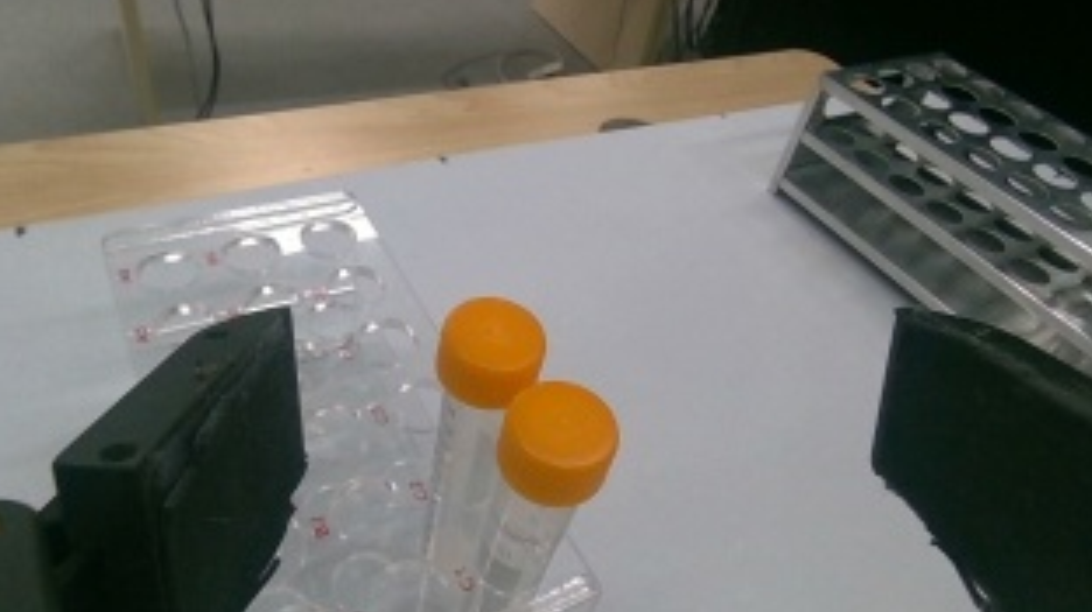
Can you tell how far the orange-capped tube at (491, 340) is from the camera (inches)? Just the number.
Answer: 5.8
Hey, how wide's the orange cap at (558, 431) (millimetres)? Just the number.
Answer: 19
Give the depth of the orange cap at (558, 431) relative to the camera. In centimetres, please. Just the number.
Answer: 13.4
